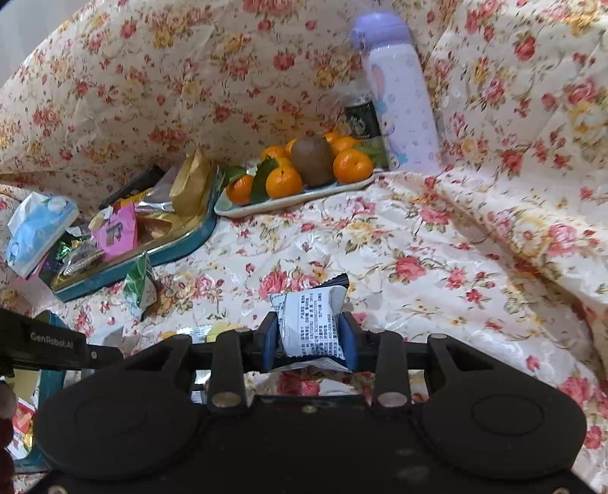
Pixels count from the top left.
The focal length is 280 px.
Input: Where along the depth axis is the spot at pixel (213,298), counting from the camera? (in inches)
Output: approximately 9.3 in
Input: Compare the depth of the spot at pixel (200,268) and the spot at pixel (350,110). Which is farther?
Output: the spot at pixel (350,110)
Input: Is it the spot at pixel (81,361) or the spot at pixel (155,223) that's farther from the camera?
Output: the spot at pixel (155,223)
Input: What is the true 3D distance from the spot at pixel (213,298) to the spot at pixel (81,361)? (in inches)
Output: approximately 5.1 in
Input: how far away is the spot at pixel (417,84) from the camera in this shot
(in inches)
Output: approximately 9.6 in
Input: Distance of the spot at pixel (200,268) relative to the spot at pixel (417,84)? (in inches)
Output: approximately 11.5 in
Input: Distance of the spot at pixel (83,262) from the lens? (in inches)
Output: approximately 10.6 in
